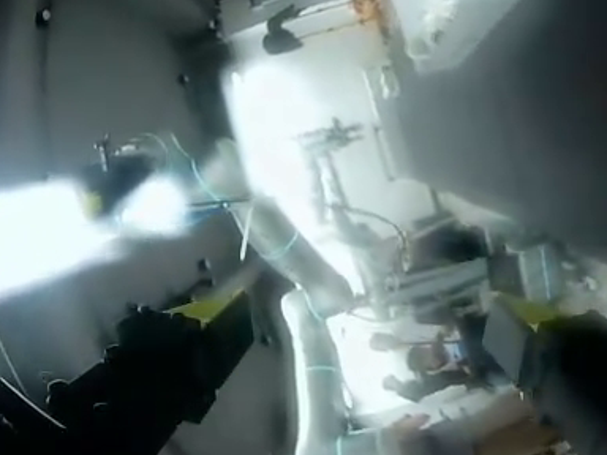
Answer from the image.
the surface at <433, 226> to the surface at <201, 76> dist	14 ft
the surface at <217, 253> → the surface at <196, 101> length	8 ft
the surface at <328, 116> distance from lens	15 ft
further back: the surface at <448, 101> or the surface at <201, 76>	The surface at <201, 76>
